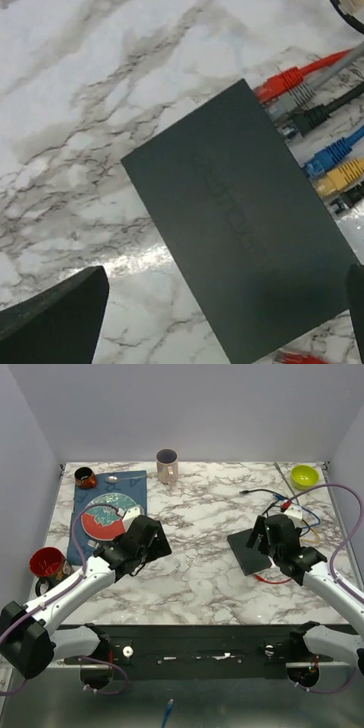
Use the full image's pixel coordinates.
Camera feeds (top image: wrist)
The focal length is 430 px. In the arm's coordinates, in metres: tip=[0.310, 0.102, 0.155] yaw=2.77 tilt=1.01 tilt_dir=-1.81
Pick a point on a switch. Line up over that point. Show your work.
Switch: pixel (239, 235)
Where the gripper would land: (271, 276)
Offset right in the picture ~ -0.020 m
Offset up in the picture ~ 0.026 m
Picture right, in the arm's axes = (cos(yaw), sin(yaw)) = (cos(2.77), sin(2.77)) = (-0.932, 0.363)
Picture up, in the arm's axes = (-sin(yaw), cos(yaw)) = (-0.363, -0.932)
Move = offset right * picture right + offset up * picture up = -0.020 * (-0.932, 0.363) + 0.026 * (-0.363, -0.932) = (0.009, -0.031) m
New position = tip + move = (0.310, 0.102) + (0.009, -0.031) = (0.319, 0.071) m
Distance to move = sqrt(0.009**2 + (-0.031)**2) = 0.032 m
Lined up before moving (within 0.02 m)? 0.032 >= 0.02, so no
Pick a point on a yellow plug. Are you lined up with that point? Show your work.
Yellow plug: pixel (347, 175)
Where the gripper would land: (271, 276)
Offset right in the picture ~ 0.048 m
Offset up in the picture ~ 0.062 m
Picture right, in the arm's axes = (cos(yaw), sin(yaw)) = (cos(2.77), sin(2.77)) = (-0.932, 0.363)
Picture up, in the arm's axes = (-sin(yaw), cos(yaw)) = (-0.363, -0.932)
Move = offset right * picture right + offset up * picture up = 0.048 * (-0.932, 0.363) + 0.062 * (-0.363, -0.932) = (-0.067, -0.040) m
New position = tip + move = (0.310, 0.102) + (-0.067, -0.040) = (0.243, 0.062) m
Distance to move = sqrt((-0.067)**2 + (-0.040)**2) = 0.078 m
Lined up (within 0.02 m)? 0.078 >= 0.02, so no
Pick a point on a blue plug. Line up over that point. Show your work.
Blue plug: pixel (331, 158)
Where the gripper would land: (271, 276)
Offset right in the picture ~ 0.038 m
Offset up in the picture ~ 0.073 m
Picture right, in the arm's axes = (cos(yaw), sin(yaw)) = (cos(2.77), sin(2.77)) = (-0.932, 0.363)
Picture up, in the arm's axes = (-sin(yaw), cos(yaw)) = (-0.363, -0.932)
Move = offset right * picture right + offset up * picture up = 0.038 * (-0.932, 0.363) + 0.073 * (-0.363, -0.932) = (-0.062, -0.054) m
New position = tip + move = (0.310, 0.102) + (-0.062, -0.054) = (0.248, 0.048) m
Distance to move = sqrt((-0.062)**2 + (-0.054)**2) = 0.082 m
Lined up before moving (within 0.02 m)? 0.082 >= 0.02, so no
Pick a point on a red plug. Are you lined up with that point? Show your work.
Red plug: pixel (279, 83)
Where the gripper would land: (271, 276)
Offset right in the picture ~ 0.008 m
Offset up in the picture ~ 0.125 m
Picture right, in the arm's axes = (cos(yaw), sin(yaw)) = (cos(2.77), sin(2.77)) = (-0.932, 0.363)
Picture up, in the arm's axes = (-sin(yaw), cos(yaw)) = (-0.363, -0.932)
Move = offset right * picture right + offset up * picture up = 0.008 * (-0.932, 0.363) + 0.125 * (-0.363, -0.932) = (-0.053, -0.114) m
New position = tip + move = (0.310, 0.102) + (-0.053, -0.114) = (0.257, -0.012) m
Distance to move = sqrt((-0.053)**2 + (-0.114)**2) = 0.126 m
Lined up (within 0.02 m)? 0.126 >= 0.02, so no
